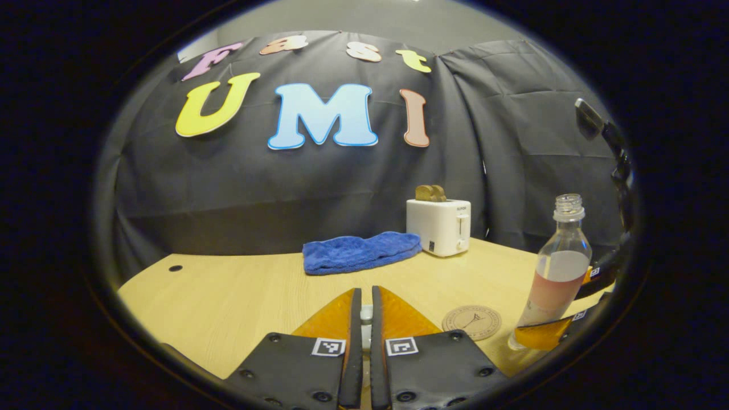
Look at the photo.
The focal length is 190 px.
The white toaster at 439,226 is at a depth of 0.511 m.
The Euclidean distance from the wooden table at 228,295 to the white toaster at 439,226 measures 0.595 m.
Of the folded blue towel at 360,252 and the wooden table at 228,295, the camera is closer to the wooden table.
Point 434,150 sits 0.789 m from the camera.
